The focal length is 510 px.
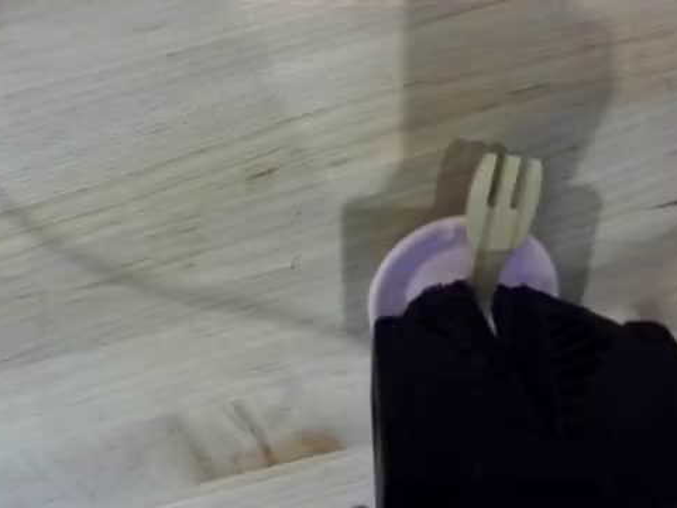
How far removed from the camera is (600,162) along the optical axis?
0.199 metres

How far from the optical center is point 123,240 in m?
0.209

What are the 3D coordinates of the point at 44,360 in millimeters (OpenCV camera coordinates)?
(-128, 47, 232)

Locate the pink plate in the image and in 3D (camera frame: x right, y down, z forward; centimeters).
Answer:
(443, 261), at (4.3, 0.3, 21.0)

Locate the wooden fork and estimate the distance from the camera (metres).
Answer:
(504,201), 0.191 metres

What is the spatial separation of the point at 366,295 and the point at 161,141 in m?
0.101

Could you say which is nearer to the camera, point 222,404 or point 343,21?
point 343,21

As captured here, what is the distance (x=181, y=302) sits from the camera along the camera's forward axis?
22.1cm

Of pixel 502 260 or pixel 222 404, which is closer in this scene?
pixel 502 260

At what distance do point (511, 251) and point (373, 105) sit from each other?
7.6cm

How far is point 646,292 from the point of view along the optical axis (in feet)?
0.735

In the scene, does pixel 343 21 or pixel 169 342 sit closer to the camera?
pixel 343 21

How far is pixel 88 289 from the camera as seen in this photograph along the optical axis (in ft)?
0.713

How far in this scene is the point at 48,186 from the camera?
0.652ft

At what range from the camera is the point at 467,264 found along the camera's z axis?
0.210m

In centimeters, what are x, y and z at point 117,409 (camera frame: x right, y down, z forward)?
(-10.2, 7.3, 24.4)

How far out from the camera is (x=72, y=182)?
0.198 metres

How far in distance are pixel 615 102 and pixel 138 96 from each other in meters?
0.175
